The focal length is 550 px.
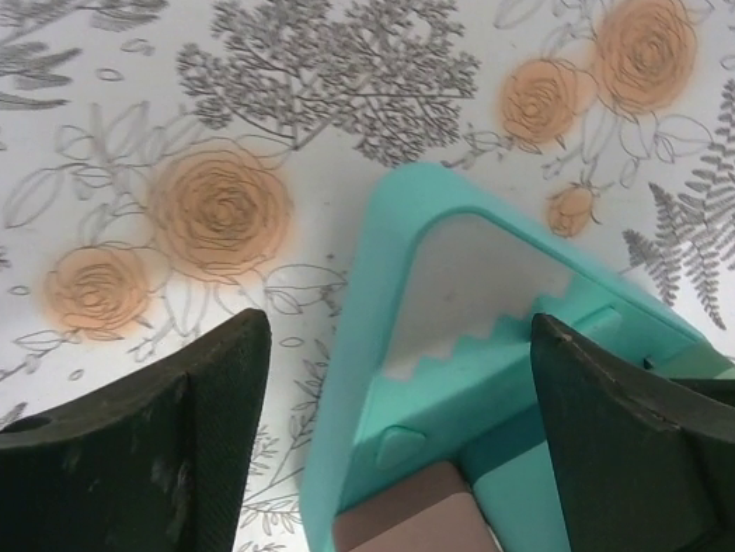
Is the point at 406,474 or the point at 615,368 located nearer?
the point at 615,368

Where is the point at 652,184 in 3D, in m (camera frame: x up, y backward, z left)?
(0.033, -0.193, -0.104)

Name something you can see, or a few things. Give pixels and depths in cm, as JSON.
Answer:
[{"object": "white tablecloth", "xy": [300, 56], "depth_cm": 15.4}]

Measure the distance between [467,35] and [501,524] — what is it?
13.9 centimetres

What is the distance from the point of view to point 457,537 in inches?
5.64

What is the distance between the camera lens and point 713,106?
188mm

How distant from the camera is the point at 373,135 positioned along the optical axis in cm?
16.6

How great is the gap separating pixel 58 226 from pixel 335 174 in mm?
79

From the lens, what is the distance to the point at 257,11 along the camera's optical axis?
0.148 metres

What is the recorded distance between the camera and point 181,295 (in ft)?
0.557

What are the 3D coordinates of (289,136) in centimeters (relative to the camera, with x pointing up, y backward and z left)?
(4.1, -16.1, 2.3)

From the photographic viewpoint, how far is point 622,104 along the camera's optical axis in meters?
0.180

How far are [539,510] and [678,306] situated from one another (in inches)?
4.62

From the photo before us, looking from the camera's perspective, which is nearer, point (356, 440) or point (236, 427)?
point (236, 427)

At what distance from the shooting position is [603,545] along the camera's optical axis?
0.094 metres

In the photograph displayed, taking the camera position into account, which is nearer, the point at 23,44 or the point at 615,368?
the point at 615,368

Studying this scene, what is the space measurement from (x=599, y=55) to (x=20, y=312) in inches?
7.64

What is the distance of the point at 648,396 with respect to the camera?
0.086 metres
